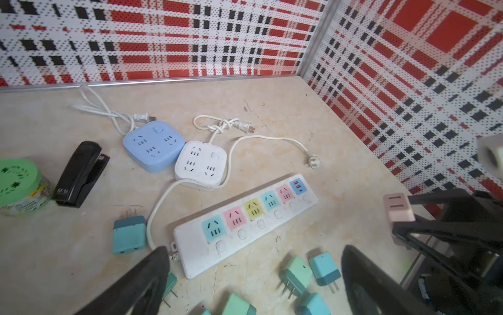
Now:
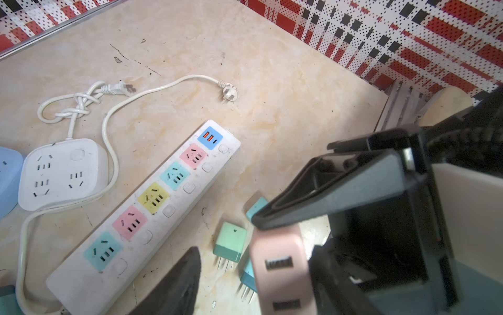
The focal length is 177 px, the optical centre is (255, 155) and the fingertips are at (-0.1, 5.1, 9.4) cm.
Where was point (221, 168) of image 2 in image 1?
[301, 212]
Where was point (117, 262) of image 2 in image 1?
[220, 241]
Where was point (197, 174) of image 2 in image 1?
[285, 207]
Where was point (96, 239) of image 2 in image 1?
[212, 217]
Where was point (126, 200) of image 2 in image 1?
[236, 201]
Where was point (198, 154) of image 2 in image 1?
[288, 193]
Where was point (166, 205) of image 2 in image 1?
[260, 218]
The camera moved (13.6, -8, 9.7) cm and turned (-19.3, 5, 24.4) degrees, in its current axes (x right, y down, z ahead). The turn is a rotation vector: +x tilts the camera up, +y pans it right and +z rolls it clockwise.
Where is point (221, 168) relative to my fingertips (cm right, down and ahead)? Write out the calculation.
Same point in image 1: (301, 212)
Lens distortion: small
With the camera's turn undone = (301, 212) rotated by (19.3, -5, -24.4) degrees = (290, 132)
Disparity in x = 290 − 221 = 69 px
Pixels from centre = 290 − 255 = 35 px
Depth = (focal length × move right − pixels from centre × move ahead) / disparity = (177 × 13.6 − 35 × 9.7) / 69 = (2407.2 − 339.5) / 69 = 2067.7 / 69 = 30.0 cm
Right of the camera = (x − centre x) × depth / focal length = (221 − 255) × 30.0 / 177 = -5.8 cm
Down from the camera = (y − centre y) × depth / focal length = (168 − 155) × 30.0 / 177 = 2.2 cm
Offset = (right, down, depth) − fingertips = (-5.8, 2.2, 30.0) − (-0.1, 5.1, 9.4) = (-5.7, -2.9, 20.6) cm
Would the fingertips close on that exact spot? no
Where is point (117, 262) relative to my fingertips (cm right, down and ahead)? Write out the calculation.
Same point in image 1: (220, 241)
Lens distortion: small
With the camera's turn undone = (220, 241) rotated by (19.3, -5, -24.4) degrees = (232, 187)
Disparity in x = 232 − 117 = 115 px
Pixels from centre = 232 − 255 = -23 px
Depth = (focal length × move right − pixels from centre × move ahead) / disparity = (177 × 13.6 − (-23) × 9.7) / 115 = (2407.2 − (-223.1)) / 115 = 2630.3 / 115 = 22.9 cm
Right of the camera ≈ -17.9 cm
Down from the camera ≈ 12.9 cm
Offset = (right, down, depth) − fingertips = (-17.9, 12.9, 22.9) − (-0.1, 5.1, 9.4) = (-17.8, 7.8, 13.5) cm
Would the fingertips close on that exact spot? no
